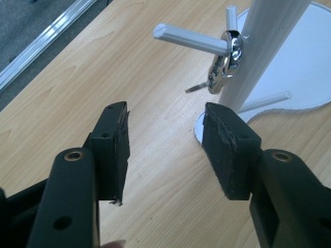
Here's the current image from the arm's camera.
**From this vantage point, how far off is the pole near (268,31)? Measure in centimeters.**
around 9.8 cm

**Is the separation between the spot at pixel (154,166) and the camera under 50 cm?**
yes

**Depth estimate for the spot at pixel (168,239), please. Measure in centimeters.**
around 27.7 cm

